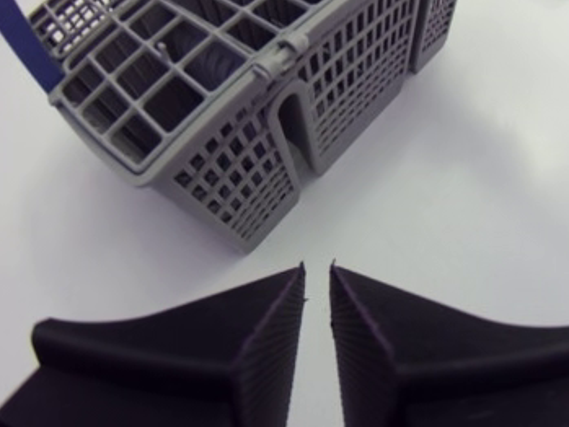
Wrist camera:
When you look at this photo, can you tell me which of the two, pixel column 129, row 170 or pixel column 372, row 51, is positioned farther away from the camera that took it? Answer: pixel column 372, row 51
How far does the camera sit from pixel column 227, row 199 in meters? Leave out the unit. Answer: 0.150
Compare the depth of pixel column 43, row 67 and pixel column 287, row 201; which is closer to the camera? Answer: pixel column 43, row 67
